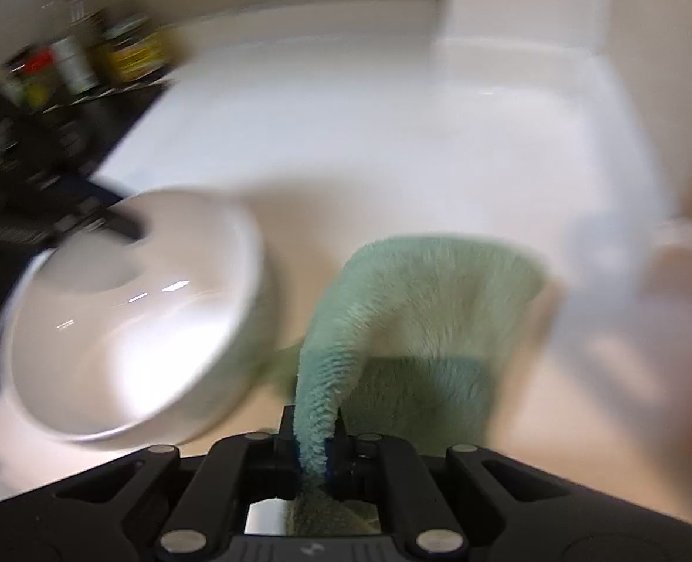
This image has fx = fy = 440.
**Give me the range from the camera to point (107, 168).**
The depth is 37.5 centimeters.

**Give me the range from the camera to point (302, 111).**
The depth is 35.8 centimeters.

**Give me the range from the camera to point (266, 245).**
The depth is 25.3 centimeters.

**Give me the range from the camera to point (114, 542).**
The depth is 4.9 centimeters.

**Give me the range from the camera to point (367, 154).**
The depth is 30.2 centimeters.

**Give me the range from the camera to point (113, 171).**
The depth is 36.6 centimeters.

